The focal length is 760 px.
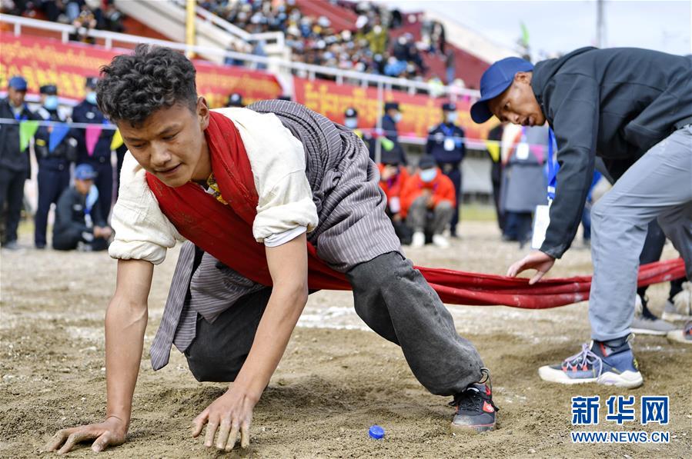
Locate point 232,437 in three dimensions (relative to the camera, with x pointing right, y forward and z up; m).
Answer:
(-0.29, 1.96, -0.54)

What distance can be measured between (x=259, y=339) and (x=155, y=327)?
253cm

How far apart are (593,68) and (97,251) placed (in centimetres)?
699

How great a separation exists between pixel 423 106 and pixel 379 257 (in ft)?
42.6

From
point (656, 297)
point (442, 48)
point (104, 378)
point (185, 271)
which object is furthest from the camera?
point (442, 48)

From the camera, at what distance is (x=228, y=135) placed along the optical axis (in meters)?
2.15

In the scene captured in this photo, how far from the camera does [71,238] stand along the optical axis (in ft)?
28.6

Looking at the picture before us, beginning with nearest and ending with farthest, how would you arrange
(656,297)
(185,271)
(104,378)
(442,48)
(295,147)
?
(295,147), (185,271), (104,378), (656,297), (442,48)

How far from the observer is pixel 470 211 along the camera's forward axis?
18.1 metres

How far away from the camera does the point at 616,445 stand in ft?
8.00

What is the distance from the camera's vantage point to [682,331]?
13.0 ft

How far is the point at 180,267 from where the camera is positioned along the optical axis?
8.96ft

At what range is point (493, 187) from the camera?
1241 cm

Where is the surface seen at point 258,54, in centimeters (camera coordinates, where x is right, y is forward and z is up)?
(-170, 1473, 339)

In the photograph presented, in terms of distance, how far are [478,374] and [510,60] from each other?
142 centimetres

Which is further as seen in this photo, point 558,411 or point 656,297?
point 656,297

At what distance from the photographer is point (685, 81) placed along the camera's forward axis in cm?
307

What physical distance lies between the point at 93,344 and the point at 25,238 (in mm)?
6969

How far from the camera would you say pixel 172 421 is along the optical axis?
2.62m

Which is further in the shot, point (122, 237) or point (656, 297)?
point (656, 297)

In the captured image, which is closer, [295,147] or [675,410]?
[295,147]

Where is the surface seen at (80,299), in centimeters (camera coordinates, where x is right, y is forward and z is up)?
(-188, 539, -50)

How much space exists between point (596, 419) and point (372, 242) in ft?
3.60
